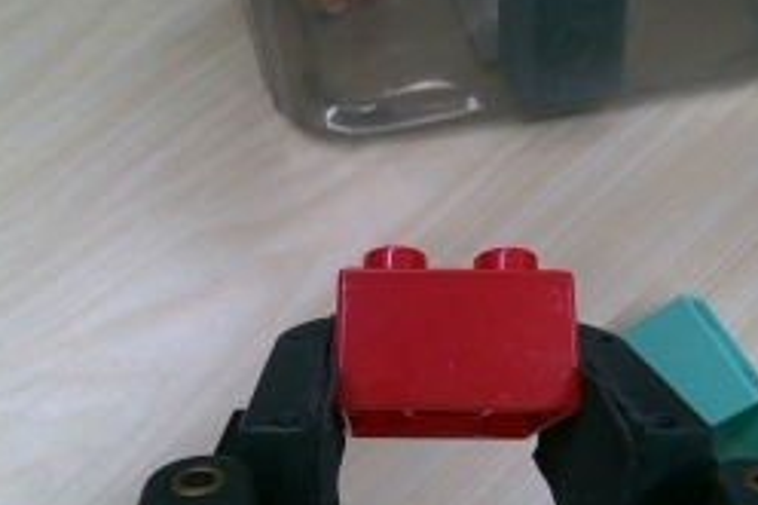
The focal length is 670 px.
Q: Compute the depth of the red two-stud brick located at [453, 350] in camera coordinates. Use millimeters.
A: The distance between the lens and the red two-stud brick located at [453, 350] is 91 mm.
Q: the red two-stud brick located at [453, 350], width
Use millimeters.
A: Measured across, the red two-stud brick located at [453, 350] comes to 24 mm.
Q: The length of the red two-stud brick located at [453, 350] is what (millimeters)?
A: Measured along its longest side, the red two-stud brick located at [453, 350] is about 34 mm.
